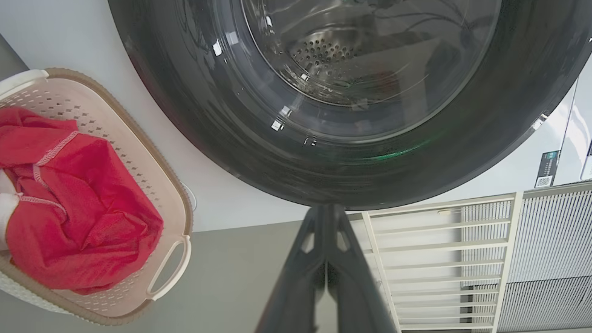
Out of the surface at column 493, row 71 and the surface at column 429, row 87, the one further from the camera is the surface at column 429, row 87.
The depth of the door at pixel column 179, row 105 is 36.0 centimeters.
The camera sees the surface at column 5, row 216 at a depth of 29.1 centimeters.
